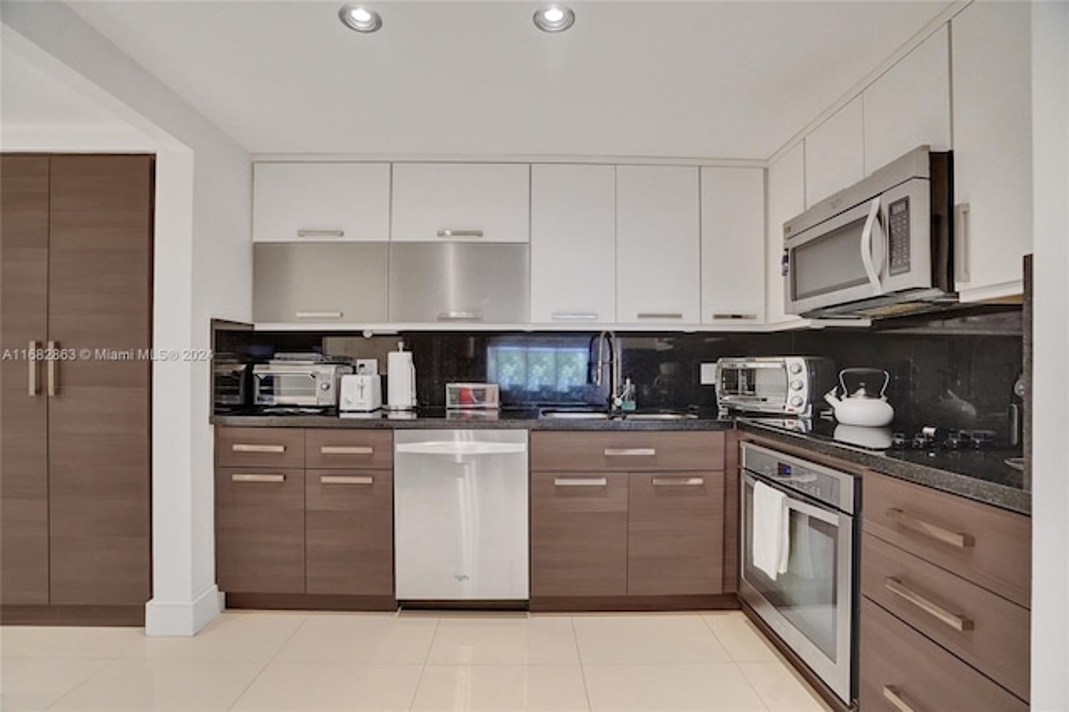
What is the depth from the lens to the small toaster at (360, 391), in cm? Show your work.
Edge pixels: (339, 394), (382, 394)
Real size across the line of sight ≈ 22.8 cm
Size in the image = 382 - 339 = 43 px
Focal length ≈ 540 px
Distance from the camera = focal length * real size / size in the image = 540 * 22.8 / 43 = 286.3 cm
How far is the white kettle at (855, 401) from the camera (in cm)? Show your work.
Edge pixels: (823, 398), (888, 398)
Real size across the line of sight ≈ 25.8 cm
Size in the image = 888 - 823 = 65 px
Distance from the camera = focal length * real size / size in the image = 540 * 25.8 / 65 = 214.3 cm
